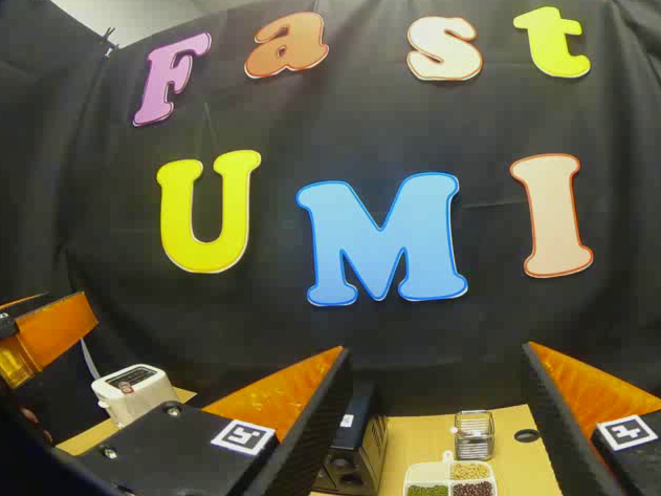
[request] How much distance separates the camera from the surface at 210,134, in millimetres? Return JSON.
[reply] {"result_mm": 773}
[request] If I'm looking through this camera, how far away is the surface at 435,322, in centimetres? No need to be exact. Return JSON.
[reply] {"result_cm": 66}
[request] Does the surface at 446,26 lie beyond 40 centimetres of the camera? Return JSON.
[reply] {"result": true}
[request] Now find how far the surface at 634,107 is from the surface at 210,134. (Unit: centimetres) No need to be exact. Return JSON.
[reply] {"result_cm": 103}
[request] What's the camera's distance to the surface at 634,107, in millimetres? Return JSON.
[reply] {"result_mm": 439}
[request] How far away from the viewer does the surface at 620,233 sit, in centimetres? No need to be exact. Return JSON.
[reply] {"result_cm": 50}
